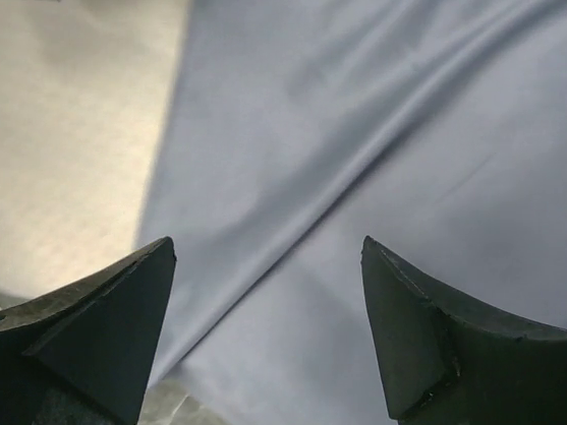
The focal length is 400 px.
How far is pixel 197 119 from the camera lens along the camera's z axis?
0.274 meters

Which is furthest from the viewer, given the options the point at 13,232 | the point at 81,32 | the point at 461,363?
the point at 13,232

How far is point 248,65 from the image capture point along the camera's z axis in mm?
248

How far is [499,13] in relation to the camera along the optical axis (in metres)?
0.213

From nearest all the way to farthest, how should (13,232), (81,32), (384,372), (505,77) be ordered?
(384,372)
(505,77)
(81,32)
(13,232)

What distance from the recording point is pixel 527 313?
0.777 feet

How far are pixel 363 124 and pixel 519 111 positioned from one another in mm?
84

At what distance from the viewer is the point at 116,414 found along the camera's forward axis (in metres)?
0.101

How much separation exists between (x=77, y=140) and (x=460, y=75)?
0.274 m

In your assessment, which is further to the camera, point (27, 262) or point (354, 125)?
point (27, 262)

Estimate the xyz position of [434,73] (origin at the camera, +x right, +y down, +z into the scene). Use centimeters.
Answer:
(8.6, -7.9, 22.5)

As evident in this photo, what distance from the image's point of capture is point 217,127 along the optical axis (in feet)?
0.887

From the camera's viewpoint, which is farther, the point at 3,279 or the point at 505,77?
the point at 3,279

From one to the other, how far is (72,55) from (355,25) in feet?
0.708

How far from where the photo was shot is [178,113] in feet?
0.913

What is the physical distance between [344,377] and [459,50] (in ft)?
0.721

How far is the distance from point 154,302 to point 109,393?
0.036 m

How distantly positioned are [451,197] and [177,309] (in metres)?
0.203

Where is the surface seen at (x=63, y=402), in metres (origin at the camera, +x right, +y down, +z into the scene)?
(-0.043, 0.037, 0.078)

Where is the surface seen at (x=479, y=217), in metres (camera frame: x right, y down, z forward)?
(0.114, 0.003, 0.232)

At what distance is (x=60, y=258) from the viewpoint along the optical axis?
1.070ft

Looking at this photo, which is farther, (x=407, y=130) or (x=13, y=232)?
(x=13, y=232)

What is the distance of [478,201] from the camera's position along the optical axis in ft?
0.757
